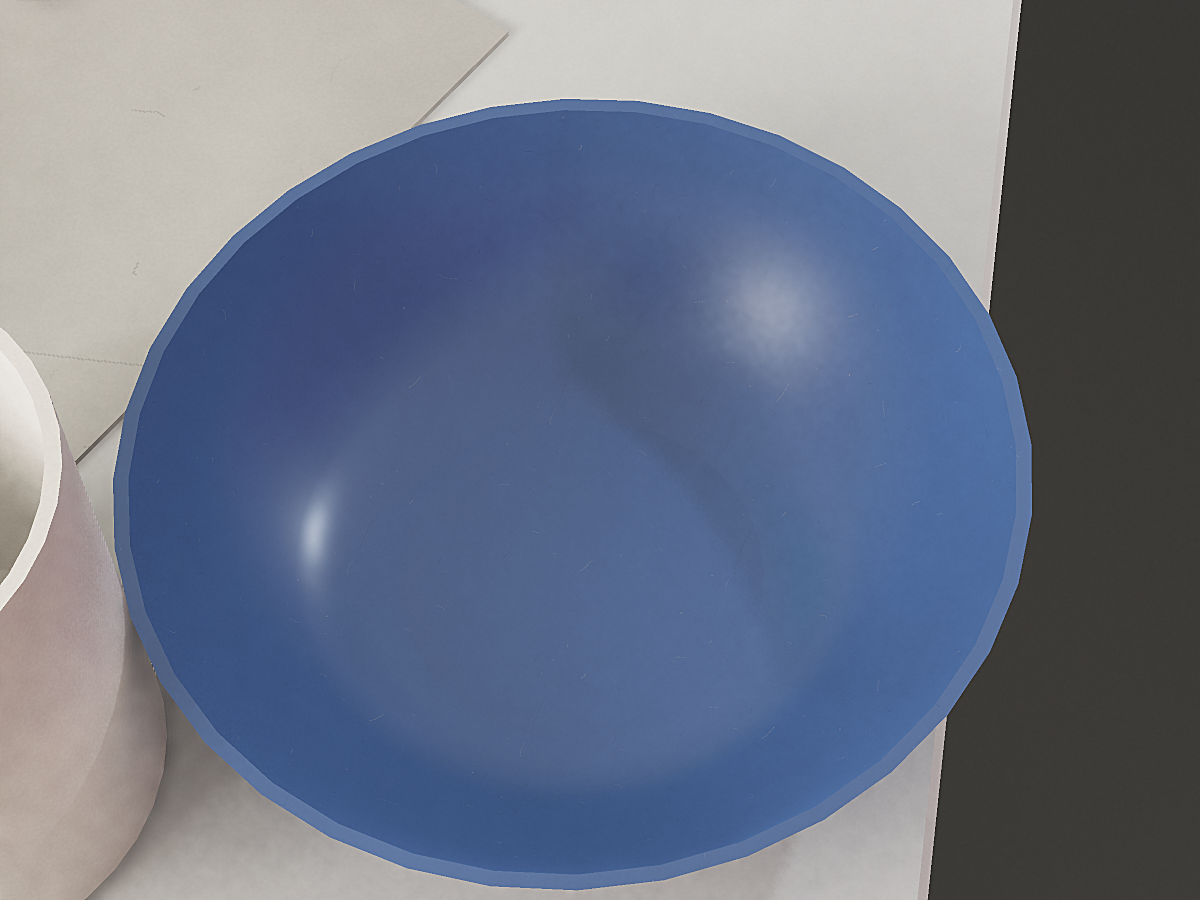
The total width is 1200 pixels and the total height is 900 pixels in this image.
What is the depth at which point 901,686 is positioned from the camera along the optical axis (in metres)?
0.557

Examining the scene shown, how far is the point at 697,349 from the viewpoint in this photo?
0.620 m

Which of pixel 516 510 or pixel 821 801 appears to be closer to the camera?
pixel 821 801

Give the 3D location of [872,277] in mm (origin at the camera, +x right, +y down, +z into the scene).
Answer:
(56, -35, 597)

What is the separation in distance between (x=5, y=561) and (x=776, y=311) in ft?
0.554

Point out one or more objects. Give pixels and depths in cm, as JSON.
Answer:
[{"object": "bowl", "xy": [572, 494], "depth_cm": 61.0}]

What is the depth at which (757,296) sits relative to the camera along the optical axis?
0.613 meters

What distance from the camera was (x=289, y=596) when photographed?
590 millimetres

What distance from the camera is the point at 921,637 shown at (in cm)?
56.4

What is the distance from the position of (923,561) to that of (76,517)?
0.561ft

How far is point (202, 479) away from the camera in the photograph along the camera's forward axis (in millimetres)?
585

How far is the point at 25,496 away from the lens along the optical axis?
569mm

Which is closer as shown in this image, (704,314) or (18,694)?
(18,694)

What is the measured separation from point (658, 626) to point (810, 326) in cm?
7.1

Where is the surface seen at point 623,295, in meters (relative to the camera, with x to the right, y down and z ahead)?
(0.005, -0.033, 0.622)

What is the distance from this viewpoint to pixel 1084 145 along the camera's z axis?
1.402 m

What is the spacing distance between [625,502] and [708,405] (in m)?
0.029
